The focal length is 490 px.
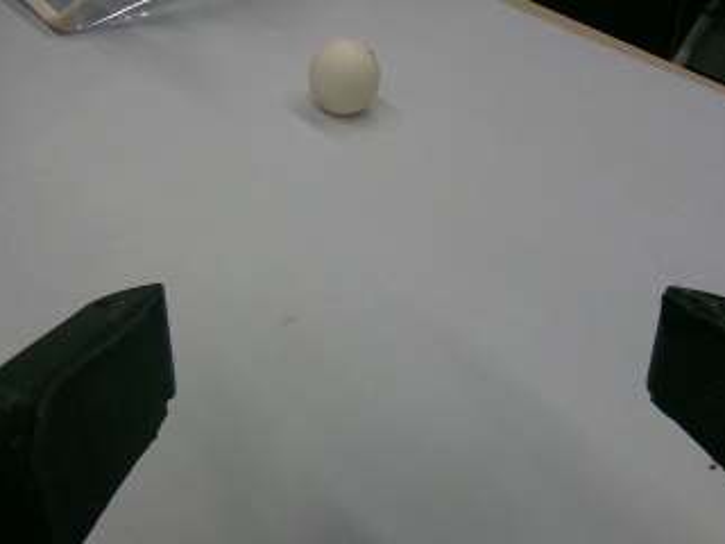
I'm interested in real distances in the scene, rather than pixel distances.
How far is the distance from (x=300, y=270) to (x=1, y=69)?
219mm

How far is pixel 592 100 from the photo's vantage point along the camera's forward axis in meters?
0.336

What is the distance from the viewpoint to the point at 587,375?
18.6 centimetres

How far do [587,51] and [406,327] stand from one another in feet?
1.078

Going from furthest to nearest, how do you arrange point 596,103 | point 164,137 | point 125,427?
point 596,103
point 164,137
point 125,427

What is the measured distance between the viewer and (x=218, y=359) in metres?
0.171

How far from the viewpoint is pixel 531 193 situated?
0.841 feet

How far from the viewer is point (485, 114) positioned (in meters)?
0.306

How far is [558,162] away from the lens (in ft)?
0.918

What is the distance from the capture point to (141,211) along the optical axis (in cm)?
21.3

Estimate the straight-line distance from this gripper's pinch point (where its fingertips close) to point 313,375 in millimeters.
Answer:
71

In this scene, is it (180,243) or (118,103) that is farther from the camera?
(118,103)

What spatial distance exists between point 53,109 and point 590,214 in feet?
0.924

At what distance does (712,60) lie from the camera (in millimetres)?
1371

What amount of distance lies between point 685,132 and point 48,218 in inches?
14.63

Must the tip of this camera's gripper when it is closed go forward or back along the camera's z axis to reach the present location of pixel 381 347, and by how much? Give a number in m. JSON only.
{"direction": "forward", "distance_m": 0.070}

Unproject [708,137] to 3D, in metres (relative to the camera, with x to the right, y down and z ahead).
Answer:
(0.230, -0.090, 0.322)

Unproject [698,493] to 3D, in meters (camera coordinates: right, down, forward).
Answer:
(0.112, 0.073, 0.161)

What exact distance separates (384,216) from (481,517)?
0.434 feet

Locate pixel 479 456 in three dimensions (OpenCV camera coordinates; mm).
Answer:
(38, 60, 160)

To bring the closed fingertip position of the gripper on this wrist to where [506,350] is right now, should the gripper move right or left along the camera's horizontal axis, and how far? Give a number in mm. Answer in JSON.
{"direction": "right", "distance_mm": 45}

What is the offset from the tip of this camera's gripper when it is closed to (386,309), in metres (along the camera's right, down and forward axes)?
(-0.001, 0.008, 0.082)

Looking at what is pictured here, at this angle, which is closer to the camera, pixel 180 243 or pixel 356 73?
pixel 180 243

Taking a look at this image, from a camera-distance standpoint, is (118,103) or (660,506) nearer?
(660,506)

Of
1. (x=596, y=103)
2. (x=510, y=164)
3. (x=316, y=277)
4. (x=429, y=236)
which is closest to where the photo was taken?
(x=316, y=277)

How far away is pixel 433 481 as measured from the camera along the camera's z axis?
153 millimetres

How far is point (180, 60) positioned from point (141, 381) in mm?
282
